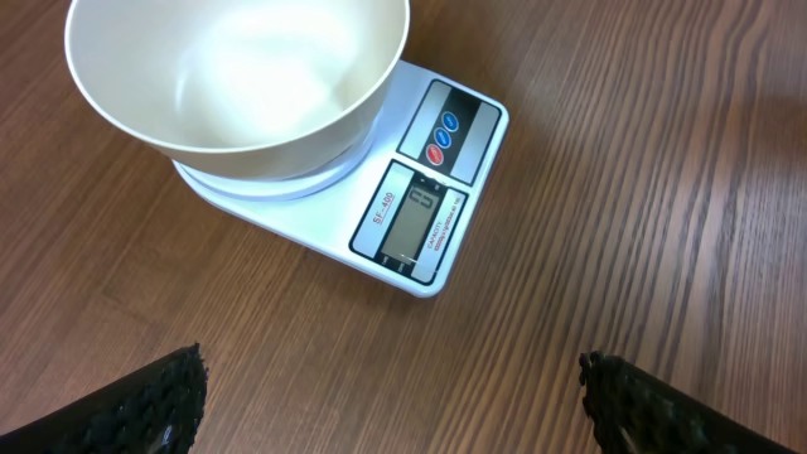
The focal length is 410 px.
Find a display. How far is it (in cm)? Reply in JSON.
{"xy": [407, 232], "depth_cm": 25.5}
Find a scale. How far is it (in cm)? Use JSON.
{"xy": [380, 209], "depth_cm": 25.6}
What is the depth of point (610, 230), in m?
0.282
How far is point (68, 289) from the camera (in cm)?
25.3
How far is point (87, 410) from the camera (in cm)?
6.4
